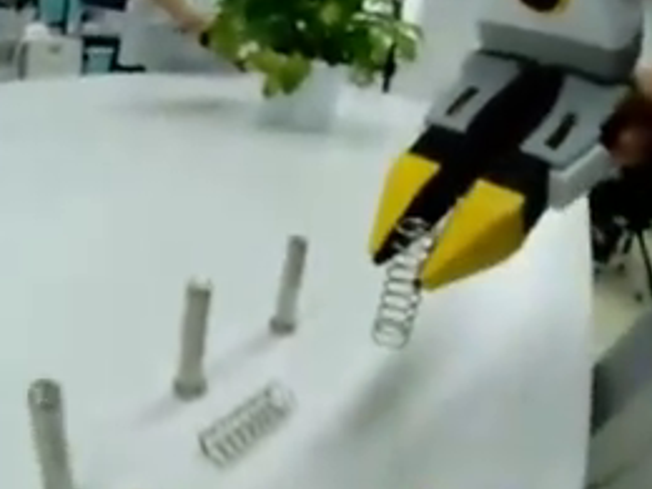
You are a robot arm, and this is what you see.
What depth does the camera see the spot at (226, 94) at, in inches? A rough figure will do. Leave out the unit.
48
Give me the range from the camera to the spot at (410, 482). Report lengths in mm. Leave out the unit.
220
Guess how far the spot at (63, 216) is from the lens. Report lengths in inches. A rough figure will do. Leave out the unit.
16
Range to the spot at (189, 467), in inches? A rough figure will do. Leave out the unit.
8
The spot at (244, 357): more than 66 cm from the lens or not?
No.
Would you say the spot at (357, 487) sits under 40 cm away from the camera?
Yes.
